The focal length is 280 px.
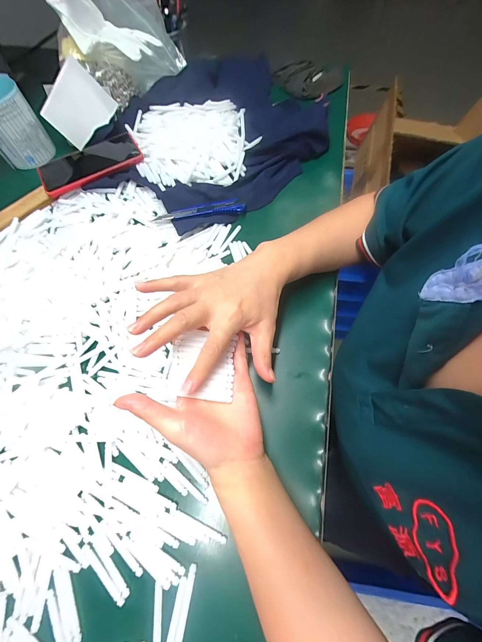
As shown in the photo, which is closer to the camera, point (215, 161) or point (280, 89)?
point (215, 161)

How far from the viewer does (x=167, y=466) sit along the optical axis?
11.21 inches

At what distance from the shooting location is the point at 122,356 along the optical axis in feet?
1.104

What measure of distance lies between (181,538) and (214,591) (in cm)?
4.8

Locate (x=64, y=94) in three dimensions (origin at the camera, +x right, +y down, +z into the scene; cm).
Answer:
(-29.1, -37.3, 45.9)

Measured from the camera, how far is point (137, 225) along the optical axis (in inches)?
16.70

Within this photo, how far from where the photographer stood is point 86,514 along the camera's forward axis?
0.266 m

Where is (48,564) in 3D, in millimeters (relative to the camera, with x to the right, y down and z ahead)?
(-174, 221, 251)

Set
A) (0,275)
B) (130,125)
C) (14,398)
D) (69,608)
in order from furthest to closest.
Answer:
1. (130,125)
2. (0,275)
3. (14,398)
4. (69,608)

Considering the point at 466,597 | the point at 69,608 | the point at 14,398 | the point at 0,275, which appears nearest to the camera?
the point at 466,597

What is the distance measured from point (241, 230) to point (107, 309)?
22.3 cm

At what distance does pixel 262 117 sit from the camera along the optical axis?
1.652ft

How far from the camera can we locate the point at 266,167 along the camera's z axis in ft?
1.537

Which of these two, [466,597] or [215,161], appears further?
[215,161]

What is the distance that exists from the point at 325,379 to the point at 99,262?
0.344 meters

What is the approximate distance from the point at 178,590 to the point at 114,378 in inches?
8.28

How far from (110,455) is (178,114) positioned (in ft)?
1.833

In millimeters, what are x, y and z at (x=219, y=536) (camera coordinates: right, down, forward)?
(-20, 200, 257)

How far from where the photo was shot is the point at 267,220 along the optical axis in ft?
1.462

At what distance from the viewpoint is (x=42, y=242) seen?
1.360 ft

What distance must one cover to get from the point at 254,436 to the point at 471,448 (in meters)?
0.153

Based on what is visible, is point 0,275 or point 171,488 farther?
point 0,275

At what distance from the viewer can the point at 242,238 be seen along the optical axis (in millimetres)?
427
